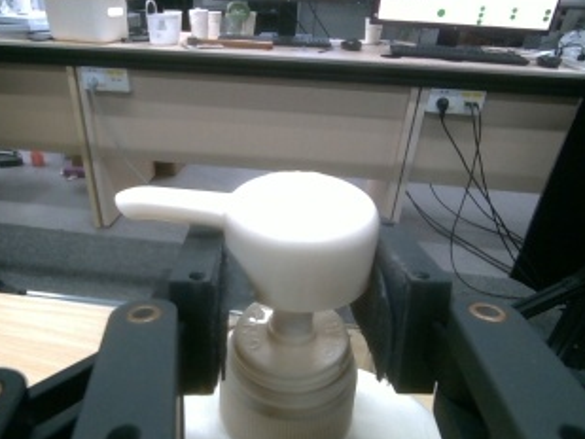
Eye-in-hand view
Behind the spot at (438, 59), at a greater camera distance, sits the spot at (106, 197), by 0.26 meters.
Along the camera's viewing axis, the pump bottle at (300, 239) is 0.08 meters out.
Measured from the camera, the spot at (356, 114) is 1.43 meters away.
The image puts the spot at (368, 303) at a depth of 0.09 meters.
The spot at (576, 36) lies at roughly 1.50 meters from the camera.
The spot at (212, 80) is at a depth of 1.39 meters.
The estimated distance from the spot at (212, 80) to the spot at (368, 303) is 1.42 meters.
